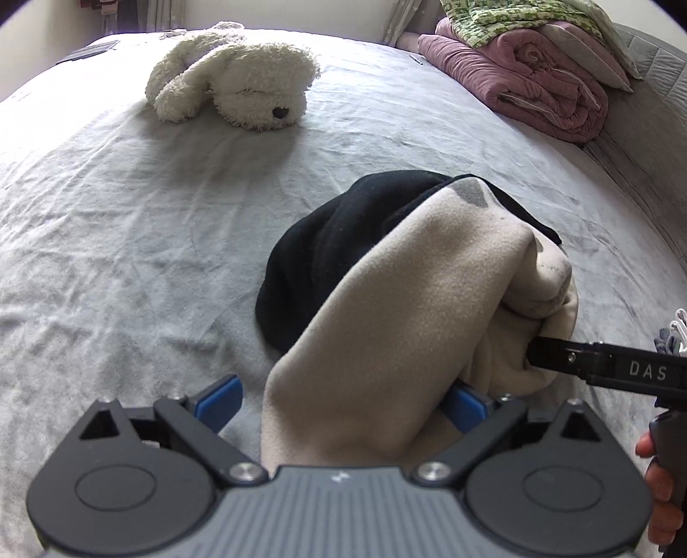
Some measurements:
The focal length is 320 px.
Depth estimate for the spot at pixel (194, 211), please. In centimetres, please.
22.6 centimetres.
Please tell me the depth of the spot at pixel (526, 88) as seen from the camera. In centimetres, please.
63.1 centimetres.
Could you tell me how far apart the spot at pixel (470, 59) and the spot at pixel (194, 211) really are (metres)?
0.965 metres.
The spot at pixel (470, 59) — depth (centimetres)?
70.3 centimetres.
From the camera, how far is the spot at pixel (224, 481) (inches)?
2.3 inches.
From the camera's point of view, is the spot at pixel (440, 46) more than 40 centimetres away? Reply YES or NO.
YES.
